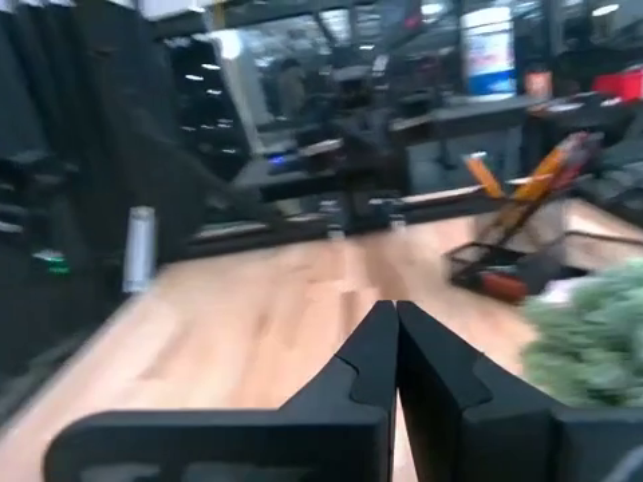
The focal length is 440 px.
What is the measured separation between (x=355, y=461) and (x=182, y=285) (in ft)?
2.278

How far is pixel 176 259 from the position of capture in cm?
81.9

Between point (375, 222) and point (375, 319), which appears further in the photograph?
point (375, 222)

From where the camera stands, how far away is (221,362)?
0.461m

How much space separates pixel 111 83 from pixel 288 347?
0.521 meters

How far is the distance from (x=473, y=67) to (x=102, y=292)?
1049mm

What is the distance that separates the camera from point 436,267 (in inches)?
22.58

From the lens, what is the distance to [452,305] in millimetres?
470

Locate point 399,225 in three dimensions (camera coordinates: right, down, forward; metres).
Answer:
(0.137, -0.026, 0.748)

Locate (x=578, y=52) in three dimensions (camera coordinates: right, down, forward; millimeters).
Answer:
(1518, -1115, 2447)

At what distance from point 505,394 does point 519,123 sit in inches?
44.80

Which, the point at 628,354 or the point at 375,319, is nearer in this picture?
the point at 375,319

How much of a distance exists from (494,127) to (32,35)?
2552 mm

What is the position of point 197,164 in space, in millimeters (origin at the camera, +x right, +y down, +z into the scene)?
(-209, -131, 763)

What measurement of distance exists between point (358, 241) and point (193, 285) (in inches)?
10.57

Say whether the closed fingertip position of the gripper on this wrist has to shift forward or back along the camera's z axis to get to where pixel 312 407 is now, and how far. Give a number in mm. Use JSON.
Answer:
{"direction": "back", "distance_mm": 49}

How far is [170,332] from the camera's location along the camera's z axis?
55.0 centimetres

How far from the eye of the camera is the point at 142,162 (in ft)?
2.472

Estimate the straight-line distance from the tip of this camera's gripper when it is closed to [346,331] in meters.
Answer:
0.368

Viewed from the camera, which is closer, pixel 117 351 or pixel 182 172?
pixel 117 351

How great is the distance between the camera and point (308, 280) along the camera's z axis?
61.8 cm

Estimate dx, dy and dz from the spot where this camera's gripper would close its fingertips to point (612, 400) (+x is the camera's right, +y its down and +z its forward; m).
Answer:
(0.109, 0.052, 0.073)

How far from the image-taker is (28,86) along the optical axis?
8.258 feet

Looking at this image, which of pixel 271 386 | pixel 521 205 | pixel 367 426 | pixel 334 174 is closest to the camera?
pixel 367 426

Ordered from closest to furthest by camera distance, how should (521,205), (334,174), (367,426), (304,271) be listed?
(367,426), (521,205), (304,271), (334,174)

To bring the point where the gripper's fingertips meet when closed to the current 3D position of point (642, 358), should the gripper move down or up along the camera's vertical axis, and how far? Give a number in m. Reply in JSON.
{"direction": "down", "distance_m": 0.030}

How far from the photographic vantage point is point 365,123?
564 millimetres
